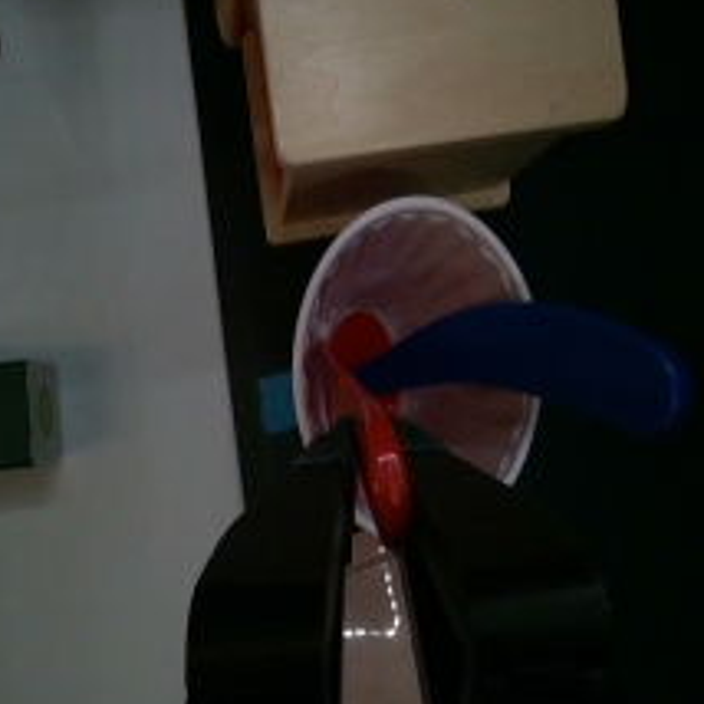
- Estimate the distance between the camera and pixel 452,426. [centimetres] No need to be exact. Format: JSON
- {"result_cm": 25}
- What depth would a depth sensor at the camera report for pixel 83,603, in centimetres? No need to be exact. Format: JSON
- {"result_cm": 27}
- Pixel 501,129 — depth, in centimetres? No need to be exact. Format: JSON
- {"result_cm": 21}
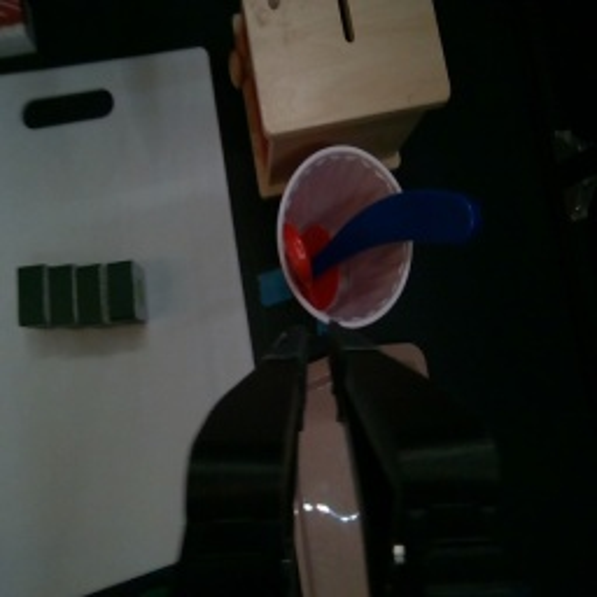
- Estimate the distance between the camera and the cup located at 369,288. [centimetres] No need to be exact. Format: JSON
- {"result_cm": 31}
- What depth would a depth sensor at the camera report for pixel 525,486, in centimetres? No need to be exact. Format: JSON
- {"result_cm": 38}
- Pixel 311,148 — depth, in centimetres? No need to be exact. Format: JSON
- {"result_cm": 31}
